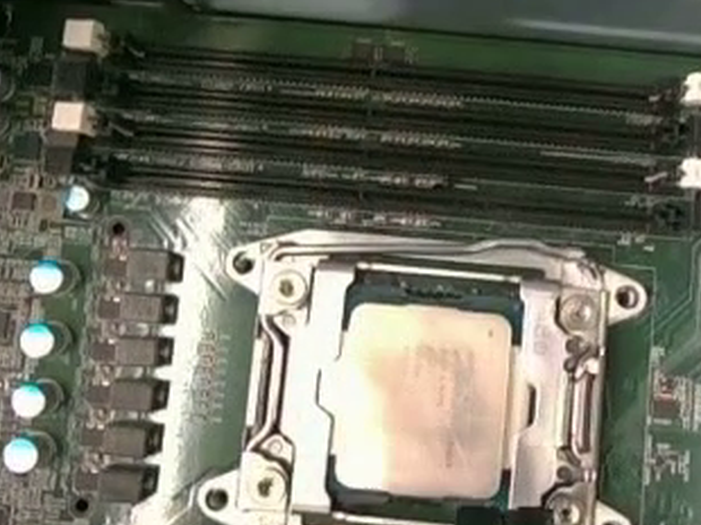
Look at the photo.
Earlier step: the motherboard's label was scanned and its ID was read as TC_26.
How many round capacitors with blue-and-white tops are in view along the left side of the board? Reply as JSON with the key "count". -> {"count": 5}
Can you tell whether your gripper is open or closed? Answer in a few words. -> No, it can't be clearly seen.
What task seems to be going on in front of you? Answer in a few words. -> Working on a computer motherboard's processor socket.
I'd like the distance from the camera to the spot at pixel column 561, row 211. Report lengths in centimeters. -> The camera is separated from the spot at pixel column 561, row 211 by 21.5 centimeters.
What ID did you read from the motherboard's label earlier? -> The ID read from the motherboard's label was TC_26.
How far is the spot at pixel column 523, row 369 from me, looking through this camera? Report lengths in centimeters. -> The spot at pixel column 523, row 369 lies at roughly 20.9 centimeters from the camera.
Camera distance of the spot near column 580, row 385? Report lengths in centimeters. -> The distance from the camera to the spot near column 580, row 385 is 20.9 centimeters.
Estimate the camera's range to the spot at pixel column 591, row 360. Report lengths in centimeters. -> From the lens, the spot at pixel column 591, row 360 is about 20.9 centimeters away.
